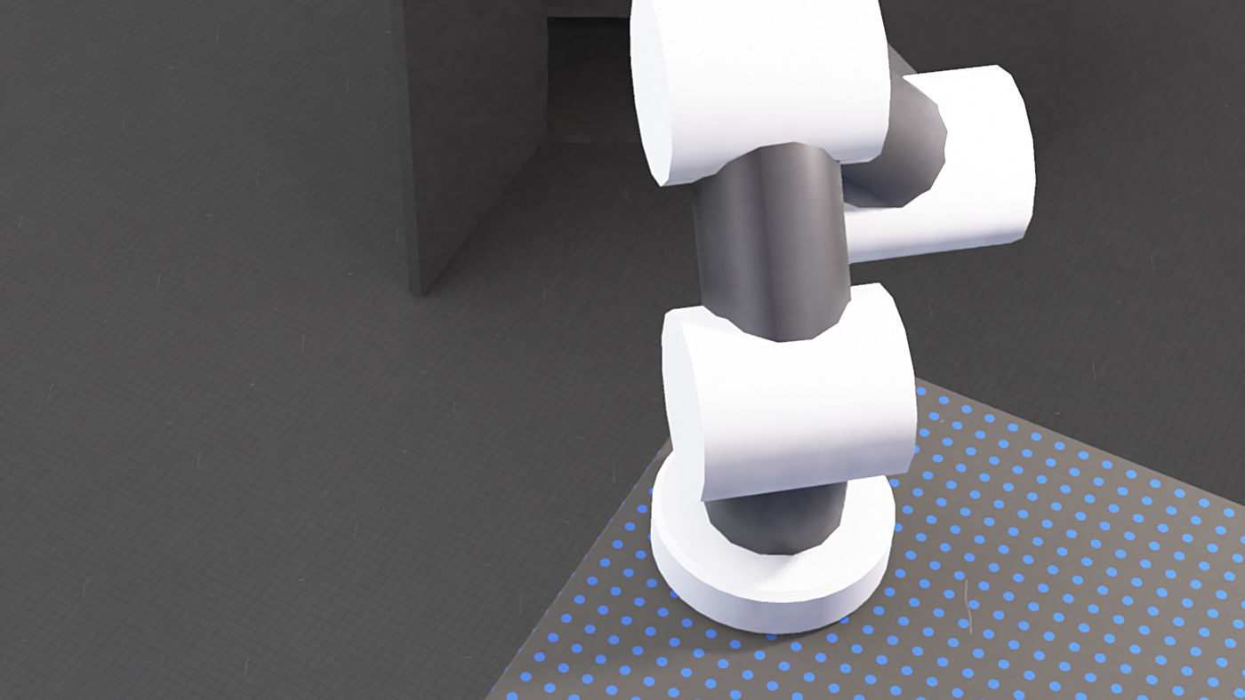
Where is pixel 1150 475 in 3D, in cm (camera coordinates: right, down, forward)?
(29.2, 7.0, 126.5)

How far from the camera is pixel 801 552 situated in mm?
1178

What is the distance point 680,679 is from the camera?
1165 mm

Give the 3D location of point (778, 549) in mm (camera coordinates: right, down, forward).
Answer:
(80, 103, 1173)

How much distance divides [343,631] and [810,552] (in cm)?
97.5

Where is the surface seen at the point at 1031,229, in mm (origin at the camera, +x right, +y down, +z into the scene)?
(440, -130, 2458)

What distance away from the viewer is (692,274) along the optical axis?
240.1cm

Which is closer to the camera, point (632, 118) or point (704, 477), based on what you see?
point (704, 477)

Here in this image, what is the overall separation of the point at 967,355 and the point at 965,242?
1.110 metres

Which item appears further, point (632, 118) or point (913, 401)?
point (632, 118)

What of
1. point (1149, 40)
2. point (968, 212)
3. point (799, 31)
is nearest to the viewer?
point (799, 31)

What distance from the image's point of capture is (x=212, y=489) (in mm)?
2186

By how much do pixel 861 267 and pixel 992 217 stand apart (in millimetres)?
1197

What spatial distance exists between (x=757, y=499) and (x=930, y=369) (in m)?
1.193

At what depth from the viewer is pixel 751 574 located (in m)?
1.168

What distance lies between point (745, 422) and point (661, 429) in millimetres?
1162

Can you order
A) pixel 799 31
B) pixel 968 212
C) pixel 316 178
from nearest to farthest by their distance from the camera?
pixel 799 31 < pixel 968 212 < pixel 316 178

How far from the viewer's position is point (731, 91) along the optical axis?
3.488 feet

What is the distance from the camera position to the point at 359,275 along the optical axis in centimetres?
238.8

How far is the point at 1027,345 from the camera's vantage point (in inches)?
92.12

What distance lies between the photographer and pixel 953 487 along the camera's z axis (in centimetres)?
125.6

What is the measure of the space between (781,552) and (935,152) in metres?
0.224

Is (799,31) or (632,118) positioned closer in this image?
(799,31)
